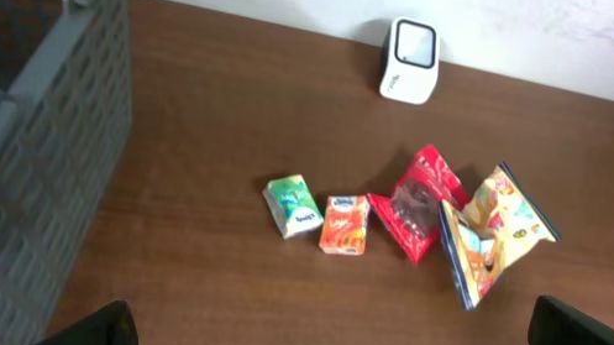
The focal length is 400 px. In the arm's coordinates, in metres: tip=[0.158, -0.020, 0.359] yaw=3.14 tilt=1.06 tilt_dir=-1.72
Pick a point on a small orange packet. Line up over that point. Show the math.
Small orange packet: pixel (344, 233)
Going straight down, the gripper lands: below the image
Gap right in the image: about 0.103 m
Gap up in the image: about 0.196 m
Image right, in the arm's axes = (cos(yaw), sin(yaw)) = (cos(3.14), sin(3.14)) = (-1.000, 0.002)
Image up, in the arm's axes = (-sin(yaw), cos(yaw)) = (-0.002, -1.000)
Move = gap right * image right + gap up * image up = 0.103 * (-1.000, 0.002) + 0.196 * (-0.002, -1.000) = (-0.103, -0.196) m
New position = tip + move = (0.158, -0.020) + (-0.103, -0.196) = (0.055, -0.216) m
Distance to move = sqrt((-0.103)^2 + (-0.196)^2) = 0.221 m
Already lined up (within 0.02 m)? 0.221 >= 0.02, so no
